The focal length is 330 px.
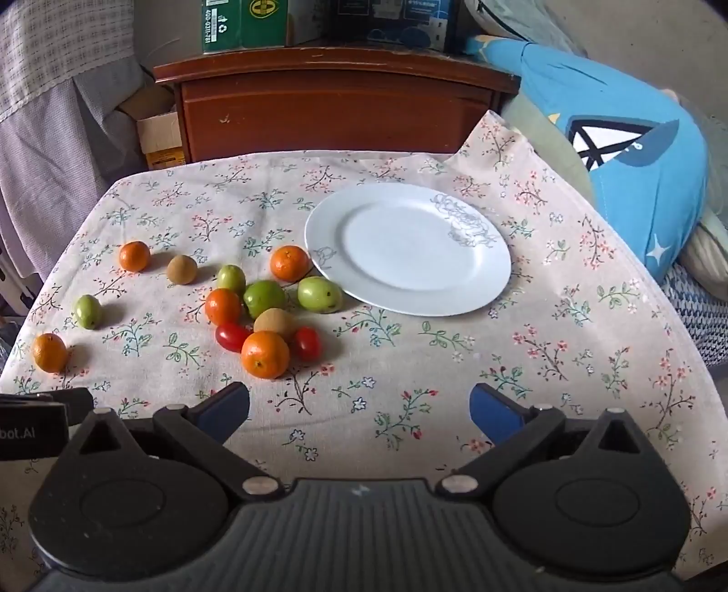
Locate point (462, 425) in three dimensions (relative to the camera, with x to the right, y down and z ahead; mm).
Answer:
(68, 79, 209)

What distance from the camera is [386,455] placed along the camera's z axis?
19.6 centimetres

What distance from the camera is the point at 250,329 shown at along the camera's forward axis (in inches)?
10.24

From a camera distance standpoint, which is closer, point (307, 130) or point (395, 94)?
point (395, 94)

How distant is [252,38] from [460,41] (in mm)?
396

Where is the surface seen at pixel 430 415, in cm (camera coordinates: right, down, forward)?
(4.7, 7.3, 21.5)

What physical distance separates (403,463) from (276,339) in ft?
0.39

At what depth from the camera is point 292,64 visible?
0.34 meters

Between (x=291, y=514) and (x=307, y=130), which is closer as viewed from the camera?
(x=291, y=514)

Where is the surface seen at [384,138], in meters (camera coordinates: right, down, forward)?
(0.036, -0.237, 0.438)

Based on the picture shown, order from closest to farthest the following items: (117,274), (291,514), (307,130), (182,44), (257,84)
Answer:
(291,514) < (117,274) < (257,84) < (307,130) < (182,44)

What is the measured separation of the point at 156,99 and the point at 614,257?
0.87 m

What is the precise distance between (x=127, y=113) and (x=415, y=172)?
1.859ft

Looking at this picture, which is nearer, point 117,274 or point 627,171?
point 627,171

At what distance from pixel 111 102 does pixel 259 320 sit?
1.914ft

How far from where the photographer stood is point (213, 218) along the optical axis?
383 mm

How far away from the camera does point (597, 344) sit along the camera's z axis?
0.822ft

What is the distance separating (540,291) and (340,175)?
296 mm

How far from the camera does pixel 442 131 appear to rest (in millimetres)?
428

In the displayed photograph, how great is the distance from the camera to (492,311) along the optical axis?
0.924ft

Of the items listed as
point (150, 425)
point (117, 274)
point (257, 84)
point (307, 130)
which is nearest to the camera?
point (150, 425)

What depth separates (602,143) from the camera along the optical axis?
0.726 ft

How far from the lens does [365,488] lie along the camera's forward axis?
56 mm
